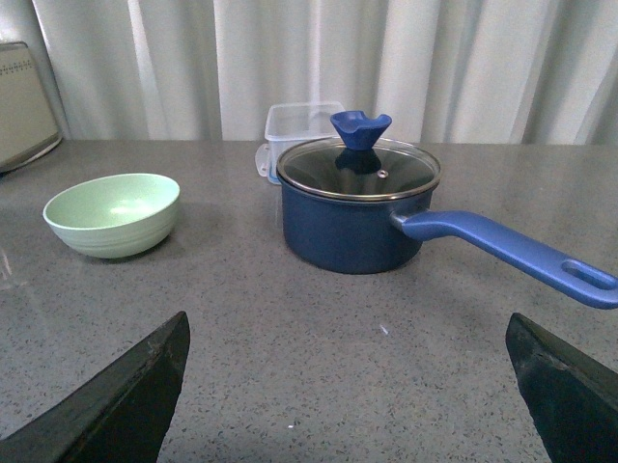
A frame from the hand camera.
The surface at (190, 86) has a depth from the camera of 73.4 centimeters.
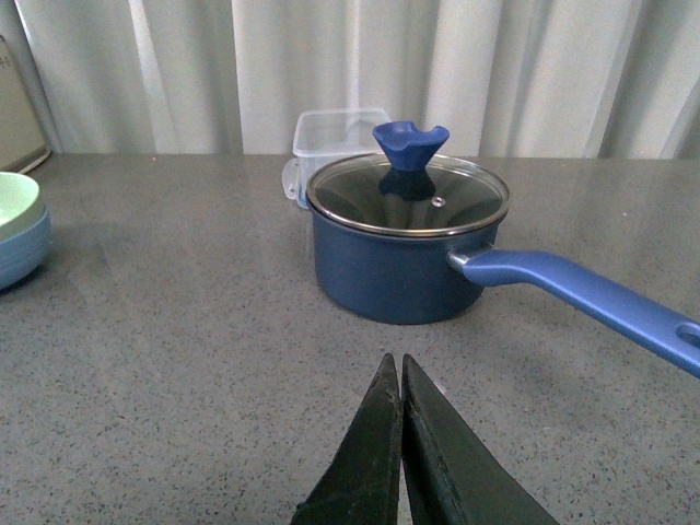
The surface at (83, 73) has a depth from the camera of 67.2 centimeters.
